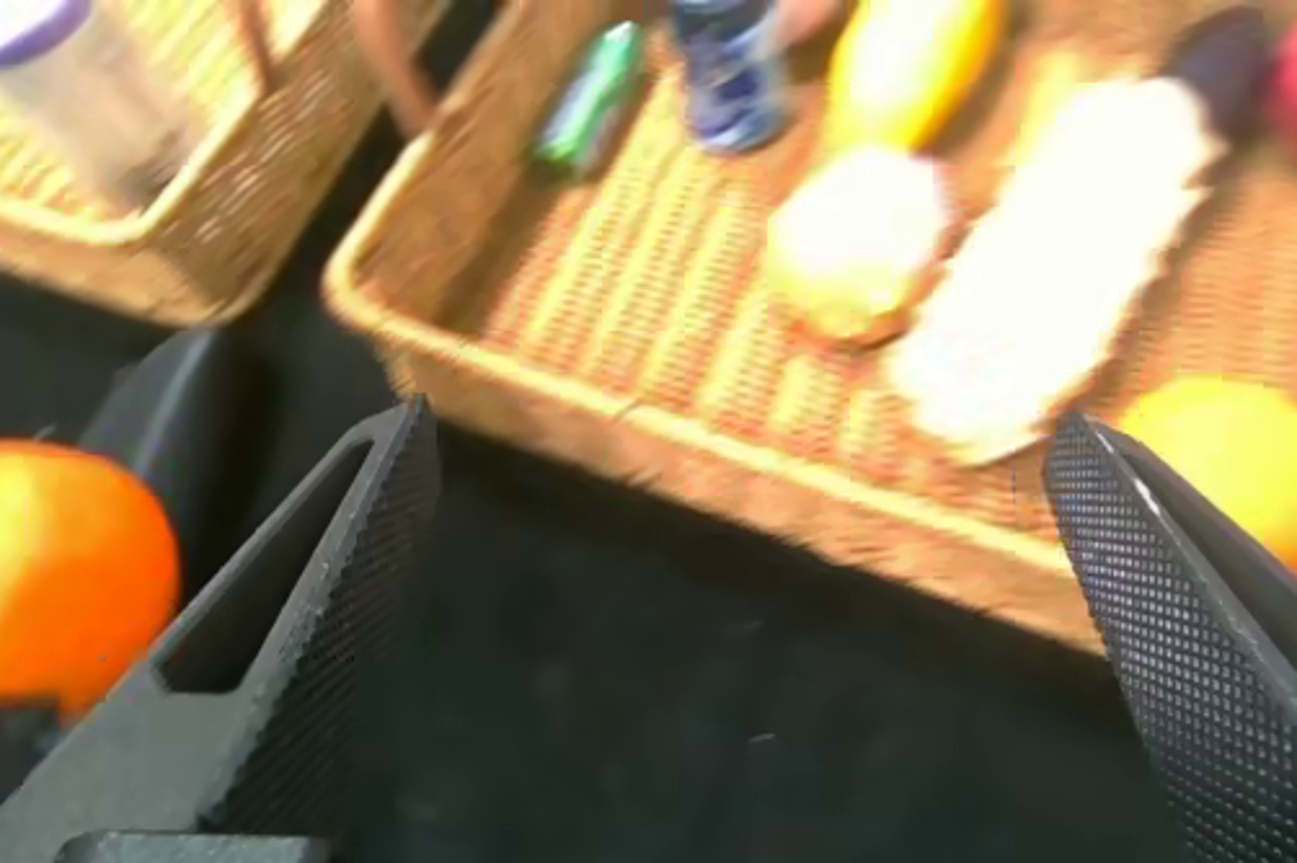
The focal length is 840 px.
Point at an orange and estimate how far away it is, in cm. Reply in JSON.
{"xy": [21, 572], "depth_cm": 20.1}
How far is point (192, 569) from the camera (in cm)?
34.1
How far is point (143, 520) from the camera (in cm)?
22.9
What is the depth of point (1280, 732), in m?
0.078
